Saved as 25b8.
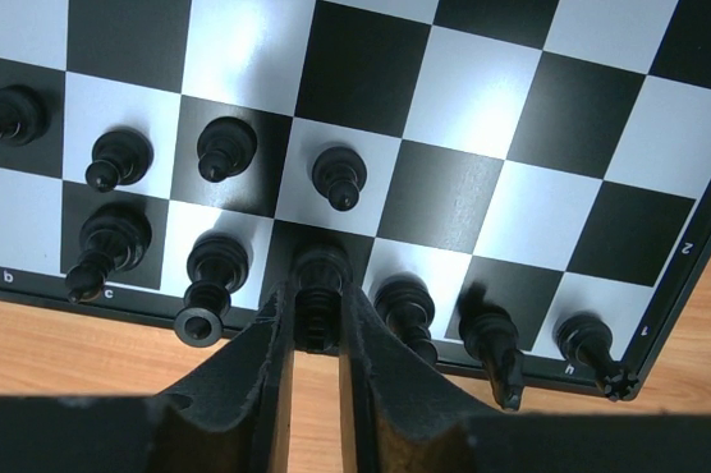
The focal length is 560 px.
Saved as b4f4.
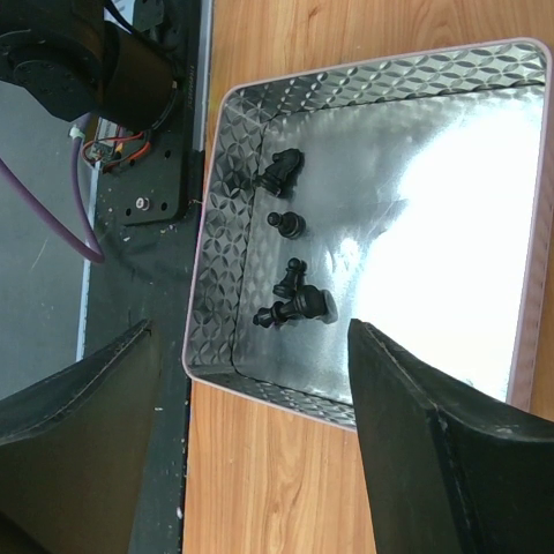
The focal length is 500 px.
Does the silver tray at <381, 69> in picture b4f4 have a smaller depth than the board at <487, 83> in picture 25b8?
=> No.
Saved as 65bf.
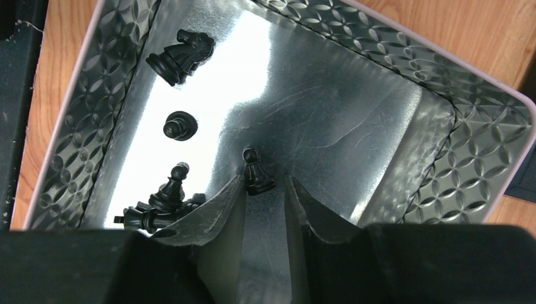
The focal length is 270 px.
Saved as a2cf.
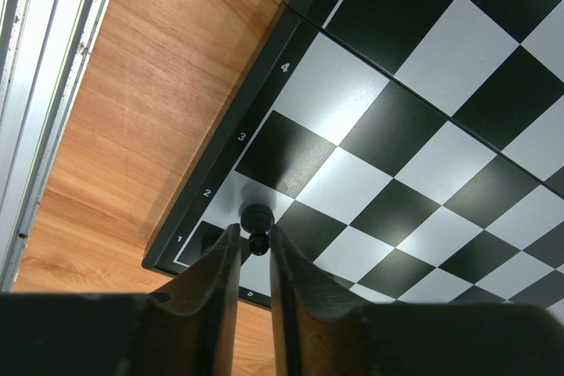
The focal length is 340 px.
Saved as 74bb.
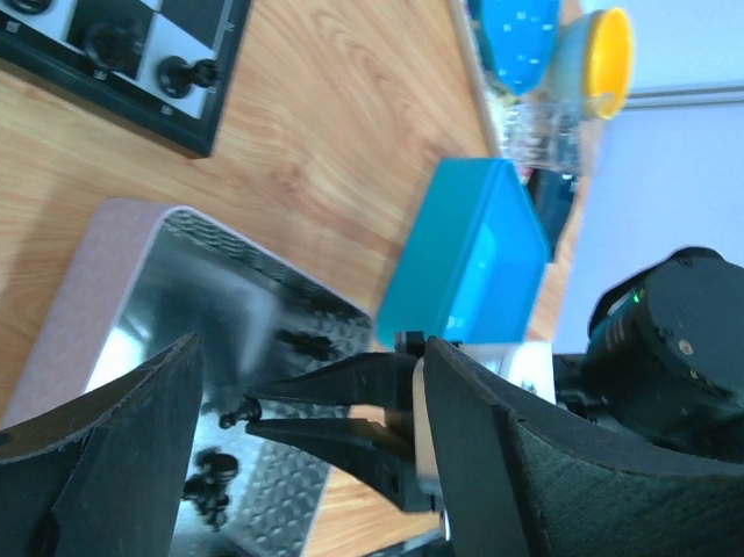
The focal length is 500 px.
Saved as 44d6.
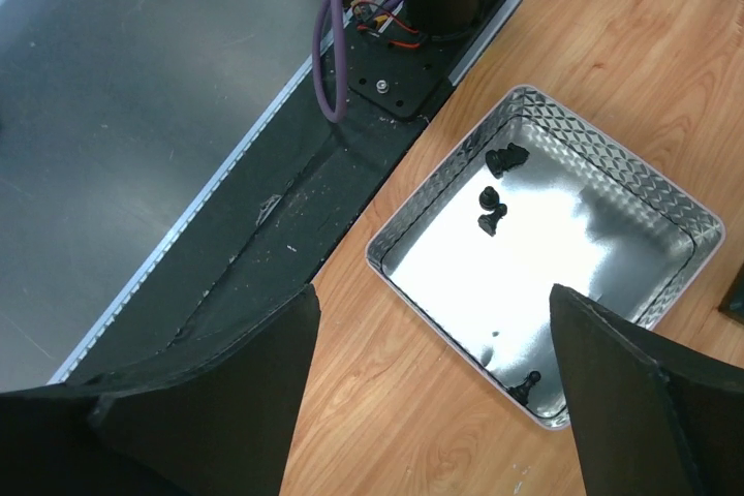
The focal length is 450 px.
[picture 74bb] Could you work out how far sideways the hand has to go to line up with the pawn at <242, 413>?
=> 41 mm left.
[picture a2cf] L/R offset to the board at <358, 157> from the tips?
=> 44 mm right.
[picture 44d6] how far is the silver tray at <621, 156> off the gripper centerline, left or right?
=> 133 mm right.
